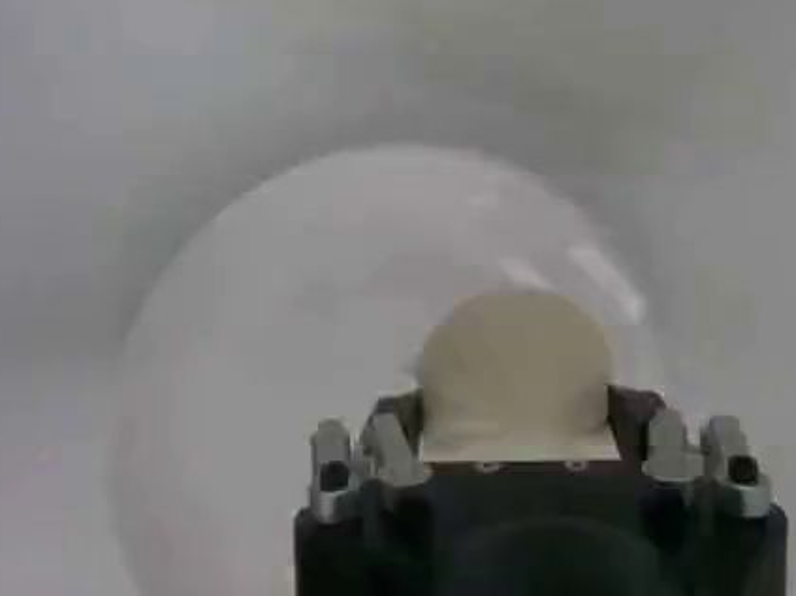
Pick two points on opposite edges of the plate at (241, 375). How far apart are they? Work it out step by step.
True size ≈ 27.9 cm
Opposite edges: (115, 476), (585, 218)
Apparent size = √((585 − 115)² + (476 − 218)²) = 536 px
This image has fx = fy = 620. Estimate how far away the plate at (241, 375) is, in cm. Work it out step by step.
Distance from the camera = focal length × true size / apparent size = 620 × 27.9 / 536 = 32.3 cm
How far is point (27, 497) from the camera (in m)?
0.295
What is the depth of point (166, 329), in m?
0.301
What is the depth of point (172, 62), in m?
0.320
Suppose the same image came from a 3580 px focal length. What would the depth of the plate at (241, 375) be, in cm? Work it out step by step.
Distance from the camera = focal length × true size / apparent size = 3580 × 27.9 / 536 = 186.3 cm
